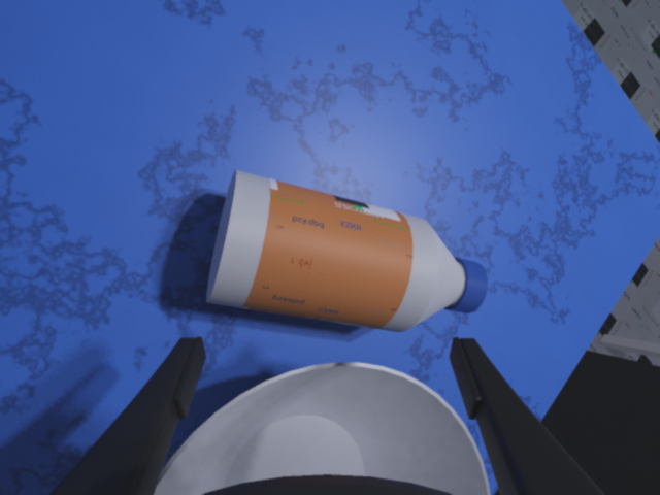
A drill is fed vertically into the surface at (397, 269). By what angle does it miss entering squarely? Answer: 2 degrees
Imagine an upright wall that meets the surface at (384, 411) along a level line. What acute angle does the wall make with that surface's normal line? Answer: 54 degrees
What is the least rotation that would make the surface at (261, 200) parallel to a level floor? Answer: 31 degrees
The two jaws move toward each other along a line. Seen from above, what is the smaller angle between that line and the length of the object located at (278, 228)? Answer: 11 degrees
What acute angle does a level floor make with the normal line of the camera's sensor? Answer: 71 degrees
